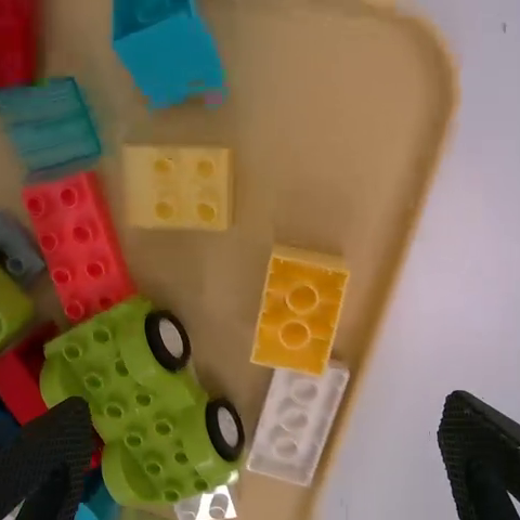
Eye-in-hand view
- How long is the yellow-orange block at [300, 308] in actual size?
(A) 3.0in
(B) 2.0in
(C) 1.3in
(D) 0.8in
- (B)
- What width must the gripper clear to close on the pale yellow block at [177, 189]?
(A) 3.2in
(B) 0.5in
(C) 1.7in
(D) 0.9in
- (C)
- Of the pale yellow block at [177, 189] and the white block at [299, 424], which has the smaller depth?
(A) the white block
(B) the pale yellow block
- (B)
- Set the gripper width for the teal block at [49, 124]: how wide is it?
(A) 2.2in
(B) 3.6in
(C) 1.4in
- (C)
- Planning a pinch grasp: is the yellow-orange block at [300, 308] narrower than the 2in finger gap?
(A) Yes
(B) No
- (A)
